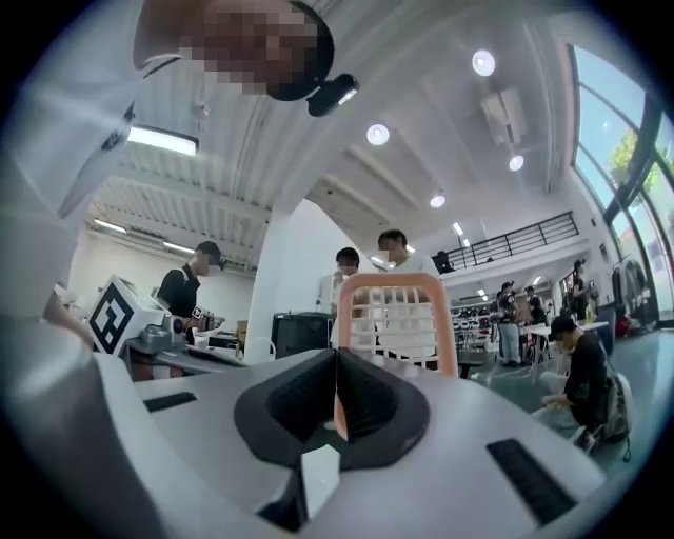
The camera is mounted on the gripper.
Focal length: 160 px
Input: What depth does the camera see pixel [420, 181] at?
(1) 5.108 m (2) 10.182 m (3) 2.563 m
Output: 1
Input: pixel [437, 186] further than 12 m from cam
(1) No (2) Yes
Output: 1
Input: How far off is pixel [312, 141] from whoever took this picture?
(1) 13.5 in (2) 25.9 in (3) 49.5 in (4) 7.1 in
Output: 3
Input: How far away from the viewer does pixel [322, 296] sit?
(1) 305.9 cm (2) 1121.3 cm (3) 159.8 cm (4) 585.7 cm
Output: 1
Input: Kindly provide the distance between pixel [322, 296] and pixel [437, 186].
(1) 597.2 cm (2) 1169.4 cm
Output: 1
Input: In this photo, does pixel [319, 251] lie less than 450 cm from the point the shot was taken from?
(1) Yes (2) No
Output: 1
